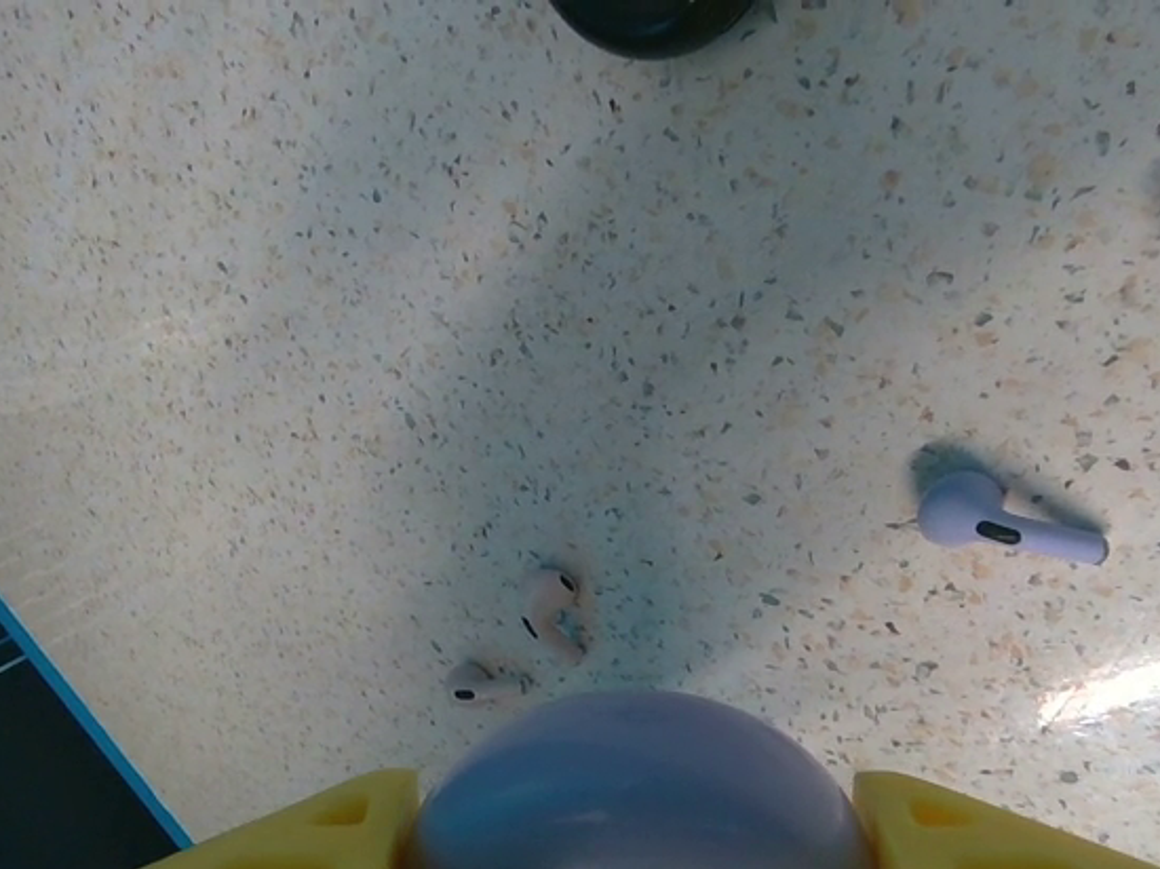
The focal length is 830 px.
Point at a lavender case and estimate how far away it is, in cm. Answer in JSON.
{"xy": [640, 844], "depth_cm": 7.2}
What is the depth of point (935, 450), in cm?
16.2
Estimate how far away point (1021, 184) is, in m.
0.135
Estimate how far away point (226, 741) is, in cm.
43.8
